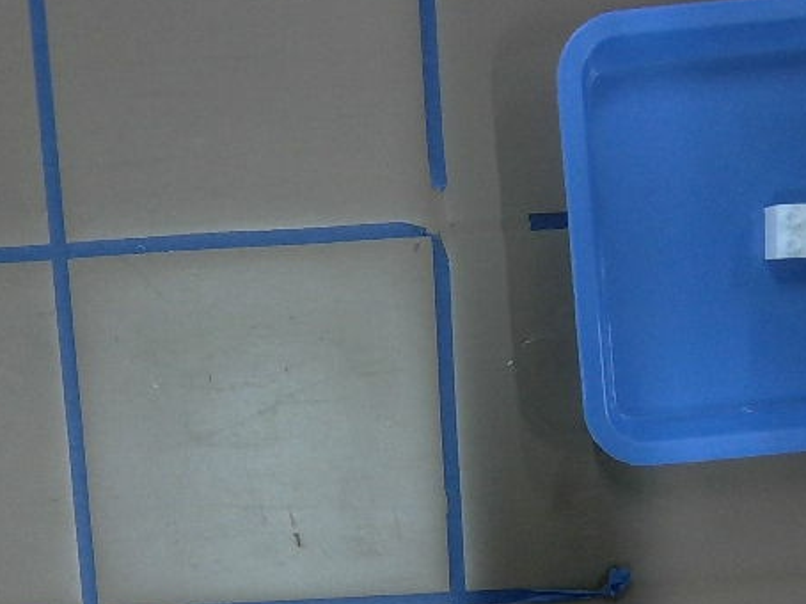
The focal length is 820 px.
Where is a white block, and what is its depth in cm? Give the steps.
Position in the image: (798, 228)
Opposite edges: (797, 205), (799, 257)
Apparent size = √((799 − 797)² + (257 − 205)²) = 52 px
Physical size ≈ 3.1 cm
Distance from the camera = focal length × physical size ÷ apparent size = 820 × 3.1 ÷ 52 = 48.9 cm
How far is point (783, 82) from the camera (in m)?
0.504
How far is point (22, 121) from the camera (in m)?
0.518
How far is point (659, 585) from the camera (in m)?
0.535
